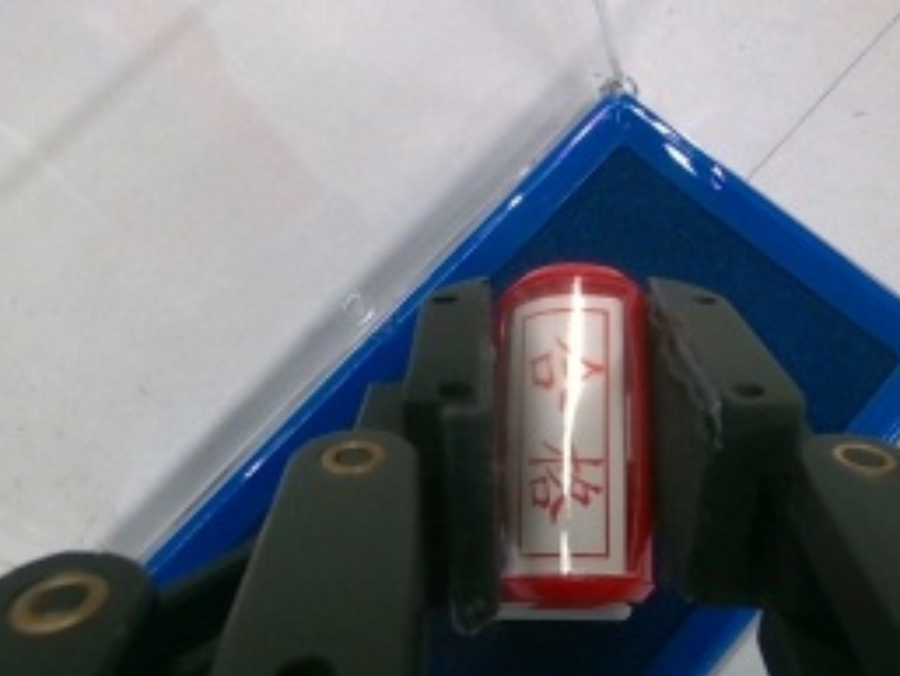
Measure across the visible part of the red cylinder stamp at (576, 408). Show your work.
Actual size ≈ 4.9 cm
Edge pixels: (576, 264), (576, 618)
Size in pixels = 618 − 264 = 354 px
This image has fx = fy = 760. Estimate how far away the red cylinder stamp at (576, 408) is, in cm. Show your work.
Distance from the camera = focal length × actual size / size in pixels = 760 × 4.9 / 354 = 10.5 cm
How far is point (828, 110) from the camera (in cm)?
16.3
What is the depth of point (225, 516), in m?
0.130
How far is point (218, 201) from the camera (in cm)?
16.4
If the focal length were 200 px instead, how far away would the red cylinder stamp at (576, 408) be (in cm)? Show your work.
Distance from the camera = focal length × actual size / size in pixels = 200 × 4.9 / 354 = 2.8 cm
